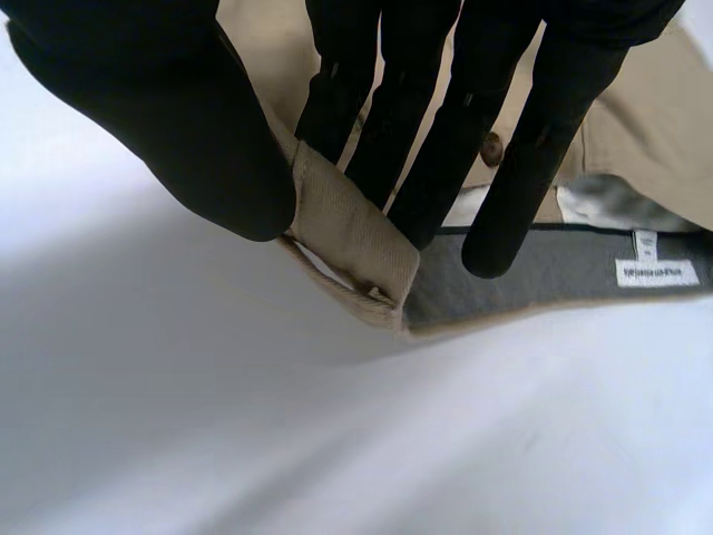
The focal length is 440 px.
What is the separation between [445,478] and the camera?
19.0 centimetres

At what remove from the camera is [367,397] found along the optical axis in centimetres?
18.6

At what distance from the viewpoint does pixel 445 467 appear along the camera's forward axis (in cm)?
19.2

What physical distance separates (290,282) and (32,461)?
10.5 cm

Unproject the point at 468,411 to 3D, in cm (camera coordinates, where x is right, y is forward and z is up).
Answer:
(5.4, 20.4, -6.9)

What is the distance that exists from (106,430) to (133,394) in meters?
0.014

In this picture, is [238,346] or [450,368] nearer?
[238,346]

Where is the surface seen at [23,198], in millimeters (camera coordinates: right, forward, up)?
(-116, 154, 23)

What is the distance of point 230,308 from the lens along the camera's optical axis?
6.81 inches

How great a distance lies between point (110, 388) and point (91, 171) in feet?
0.266

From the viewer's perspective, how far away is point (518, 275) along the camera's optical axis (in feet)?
0.783

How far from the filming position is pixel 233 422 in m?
0.162

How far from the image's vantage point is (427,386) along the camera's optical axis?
19.9 centimetres

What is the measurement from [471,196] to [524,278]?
0.175 ft

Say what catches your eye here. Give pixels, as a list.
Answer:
- tan waistband (345, 234)
- white label (656, 272)

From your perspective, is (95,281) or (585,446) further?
(585,446)

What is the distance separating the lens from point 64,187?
0.525 ft
